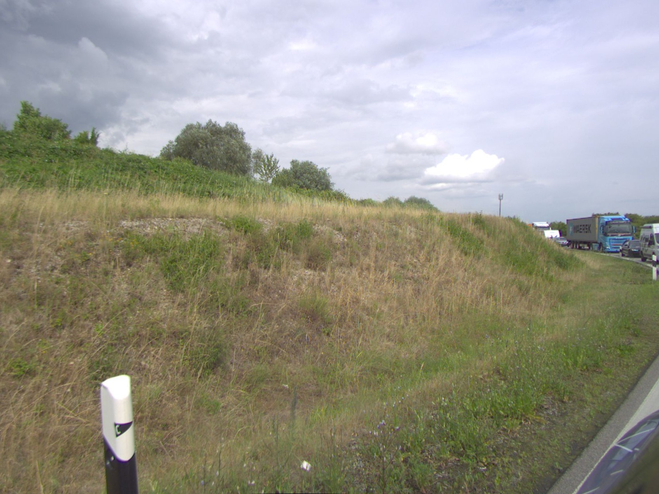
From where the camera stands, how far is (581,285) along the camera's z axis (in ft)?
50.4

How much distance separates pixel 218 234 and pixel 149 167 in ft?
52.4

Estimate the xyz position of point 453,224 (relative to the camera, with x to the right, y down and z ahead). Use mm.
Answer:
(5101, -921, 17366)

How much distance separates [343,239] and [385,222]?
3.25 meters

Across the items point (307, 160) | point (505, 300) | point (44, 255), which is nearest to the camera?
point (44, 255)

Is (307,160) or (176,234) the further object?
(307,160)

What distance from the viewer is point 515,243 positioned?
20.1 metres

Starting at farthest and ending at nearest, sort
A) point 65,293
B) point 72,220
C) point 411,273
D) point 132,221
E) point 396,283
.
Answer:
point 411,273, point 396,283, point 132,221, point 72,220, point 65,293

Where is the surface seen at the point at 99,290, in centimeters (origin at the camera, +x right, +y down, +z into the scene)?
(-308, 56, 528)

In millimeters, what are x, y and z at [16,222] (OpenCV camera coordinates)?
(-4726, -351, 5852)

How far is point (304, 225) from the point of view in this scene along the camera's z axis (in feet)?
30.3

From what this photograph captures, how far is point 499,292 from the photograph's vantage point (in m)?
11.4

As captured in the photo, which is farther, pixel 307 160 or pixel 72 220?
pixel 307 160

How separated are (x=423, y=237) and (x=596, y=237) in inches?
1823

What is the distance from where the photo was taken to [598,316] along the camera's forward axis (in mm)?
8223

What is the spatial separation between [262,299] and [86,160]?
55.0ft

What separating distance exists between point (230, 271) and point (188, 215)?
1.91 meters

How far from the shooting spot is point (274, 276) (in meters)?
7.36

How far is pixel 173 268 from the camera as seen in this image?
20.3 feet

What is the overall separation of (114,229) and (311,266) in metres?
3.70

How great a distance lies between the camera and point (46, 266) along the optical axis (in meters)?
5.21

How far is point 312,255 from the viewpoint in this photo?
838 cm

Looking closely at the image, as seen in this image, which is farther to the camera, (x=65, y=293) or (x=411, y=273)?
(x=411, y=273)
